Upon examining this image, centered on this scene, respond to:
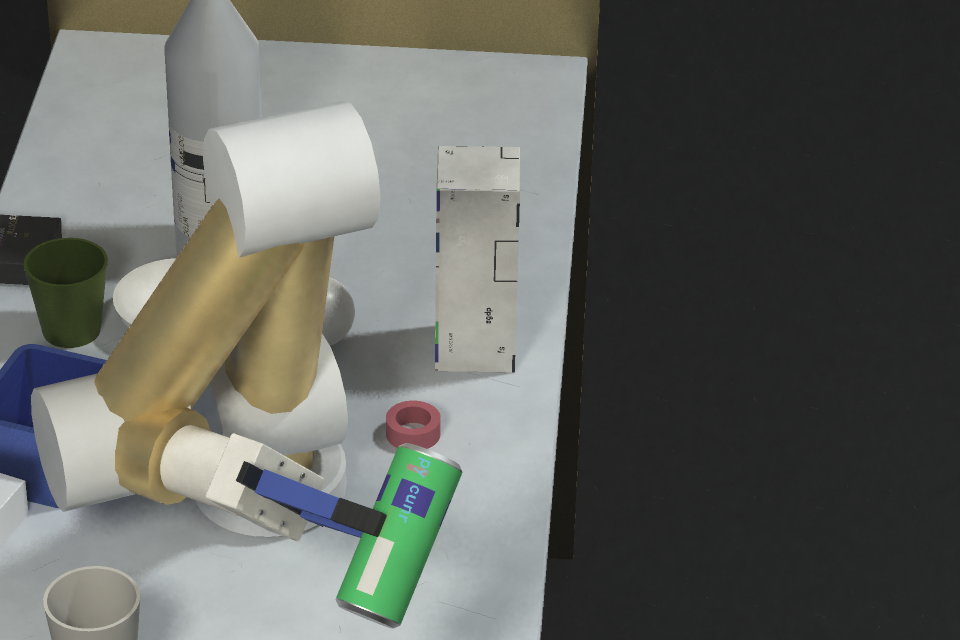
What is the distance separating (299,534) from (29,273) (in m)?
0.507

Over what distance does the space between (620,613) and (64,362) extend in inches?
43.82

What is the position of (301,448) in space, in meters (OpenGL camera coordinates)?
(-0.153, -0.110, -2.480)

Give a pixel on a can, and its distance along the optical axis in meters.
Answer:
(400, 536), 2.183 meters

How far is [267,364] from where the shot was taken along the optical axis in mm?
2394

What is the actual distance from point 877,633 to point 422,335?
980 mm

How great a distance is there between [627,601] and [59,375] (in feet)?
3.671

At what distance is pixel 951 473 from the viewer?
372.4cm

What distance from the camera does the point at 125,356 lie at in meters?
2.306

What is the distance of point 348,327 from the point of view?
106.37 inches

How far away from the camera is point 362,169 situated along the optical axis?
2237 millimetres

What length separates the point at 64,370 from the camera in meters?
2.587

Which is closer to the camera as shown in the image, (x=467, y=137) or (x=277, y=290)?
(x=277, y=290)

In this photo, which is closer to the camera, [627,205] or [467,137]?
[467,137]

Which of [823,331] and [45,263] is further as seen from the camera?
[823,331]

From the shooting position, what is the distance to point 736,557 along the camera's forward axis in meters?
3.588

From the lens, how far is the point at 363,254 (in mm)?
2845

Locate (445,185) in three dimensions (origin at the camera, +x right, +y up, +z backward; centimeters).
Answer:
(-3.1, 11.9, -258.0)
